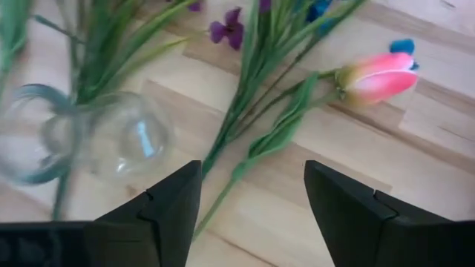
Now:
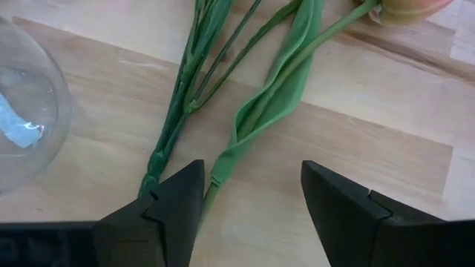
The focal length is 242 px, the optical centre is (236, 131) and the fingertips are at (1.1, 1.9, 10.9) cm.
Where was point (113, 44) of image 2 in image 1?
[192, 98]
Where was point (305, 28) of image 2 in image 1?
[300, 101]
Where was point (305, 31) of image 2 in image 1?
[300, 103]
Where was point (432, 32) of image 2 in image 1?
[389, 110]
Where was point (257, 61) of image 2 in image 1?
[270, 116]
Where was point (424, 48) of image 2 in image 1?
[381, 120]
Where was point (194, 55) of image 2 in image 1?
[234, 111]
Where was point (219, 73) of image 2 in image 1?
[247, 120]
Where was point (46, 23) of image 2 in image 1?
[161, 84]
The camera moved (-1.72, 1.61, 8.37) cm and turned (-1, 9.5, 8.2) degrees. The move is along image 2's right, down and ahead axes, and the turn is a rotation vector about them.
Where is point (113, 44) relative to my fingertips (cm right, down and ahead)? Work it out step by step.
Match in image 1: (192, 98)
Lens distortion: small
Corrected for the turn = (192, 98) rotated by (1, -9.5, -8.2) degrees = (144, 102)
Shift in y = 102 - 44 = 58 px
Pixels from centre = 102 - 131 = -29 px
Depth = (focal length * move down - pixels from centre * move ahead) / shift = (242 * 1.61 - (-29) * 8.37) / 58 = (389.62 - (-242.73)) / 58 = 632.35 / 58 = 10.9 cm
Right of the camera = (x - centre x) * depth / focal length = (113 - 236) * 10.9 / 242 = -5.5 cm
Down from the camera = (y - centre y) * depth / focal length = (44 - 131) * 10.9 / 242 = -3.9 cm
Offset = (right, down, depth) - fingertips = (-5.5, -3.9, 10.9) - (1.1, 1.9, 10.9) = (-6.6, -5.8, 0.0) cm
Is that point where the fingertips would close? no
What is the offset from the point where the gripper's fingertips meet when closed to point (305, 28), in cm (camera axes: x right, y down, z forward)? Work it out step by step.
Match in image 1: (300, 101)
Lens distortion: small
Corrected for the turn = (300, 101) rotated by (1, -9.5, -8.2) degrees = (254, 92)
Shift in y = 92 - 28 = 64 px
Pixels from centre = 92 - 131 = -39 px
Depth = (focal length * move down - pixels from centre * move ahead) / shift = (242 * 1.61 - (-39) * 8.37) / 64 = (389.62 - (-326.43)) / 64 = 716.05 / 64 = 11.2 cm
Right of the camera = (x - centre x) * depth / focal length = (305 - 236) * 11.2 / 242 = 3.2 cm
Down from the camera = (y - centre y) * depth / focal length = (28 - 131) * 11.2 / 242 = -4.8 cm
Offset = (right, down, depth) - fingertips = (3.2, -4.8, 11.2) - (1.1, 1.9, 10.9) = (2.1, -6.7, 0.3) cm
Is that point where the fingertips would close? no
